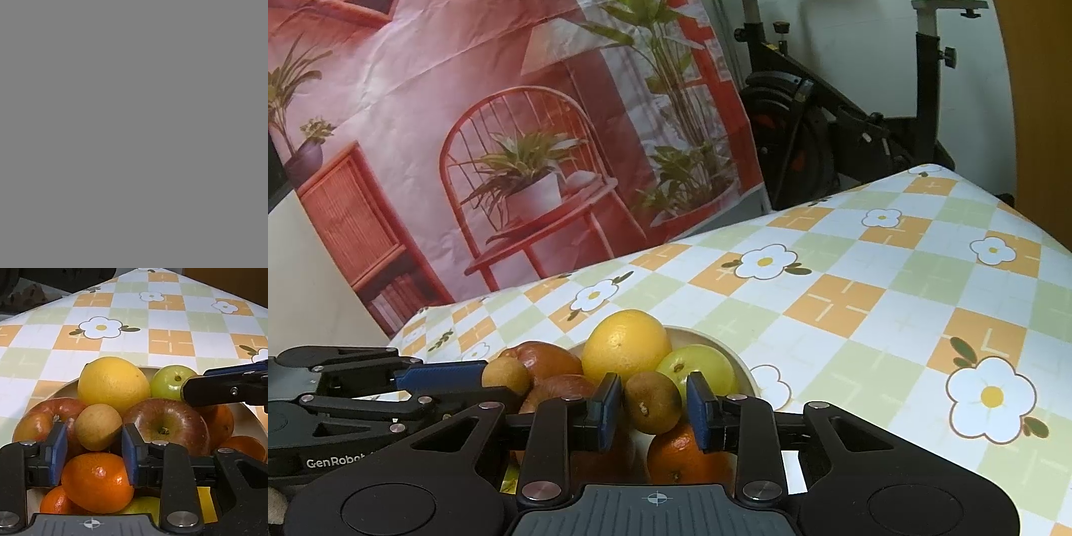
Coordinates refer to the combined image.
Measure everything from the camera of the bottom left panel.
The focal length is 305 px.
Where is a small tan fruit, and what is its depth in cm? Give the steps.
Location: (99, 426)
Opposite edges: (81, 445), (113, 408)
Size in the image = sqrt((113 - 81)^2 + (445 - 408)^2) = 49 px
Physical size ≈ 2.7 cm
Distance = focal length * physical size / size in the image = 305 * 2.7 / 49 = 16.8 cm
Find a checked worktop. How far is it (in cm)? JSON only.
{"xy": [179, 334], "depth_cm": 36.6}
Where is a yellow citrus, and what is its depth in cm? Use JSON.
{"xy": [113, 383], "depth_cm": 21.8}
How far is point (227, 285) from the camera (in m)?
0.784
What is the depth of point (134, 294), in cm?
46.1
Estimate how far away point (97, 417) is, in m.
0.158
